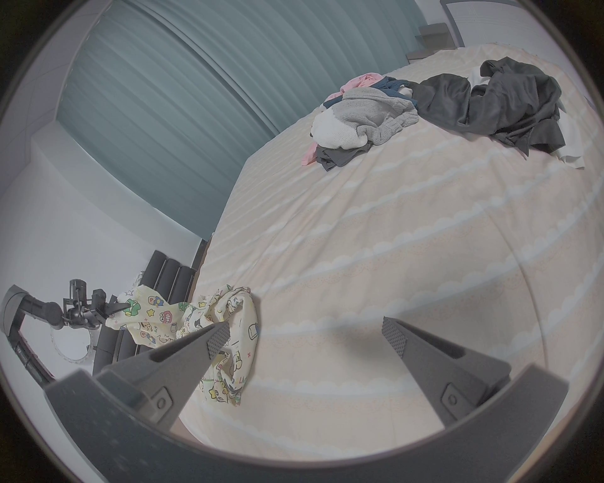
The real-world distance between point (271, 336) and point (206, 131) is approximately 64 inches.
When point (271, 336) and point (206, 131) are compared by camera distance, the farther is point (206, 131).
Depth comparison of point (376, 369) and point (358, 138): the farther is point (358, 138).
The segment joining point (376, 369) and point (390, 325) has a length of 4 inches.
